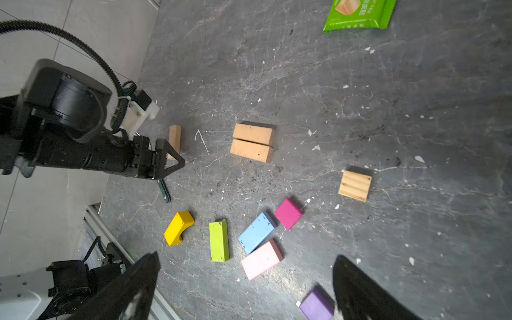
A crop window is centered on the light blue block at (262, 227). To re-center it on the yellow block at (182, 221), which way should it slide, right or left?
left
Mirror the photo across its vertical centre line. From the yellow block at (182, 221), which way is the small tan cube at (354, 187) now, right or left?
left
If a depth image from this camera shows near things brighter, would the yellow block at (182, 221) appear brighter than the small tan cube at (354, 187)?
no
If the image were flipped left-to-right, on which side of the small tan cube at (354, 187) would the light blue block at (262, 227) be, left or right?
right
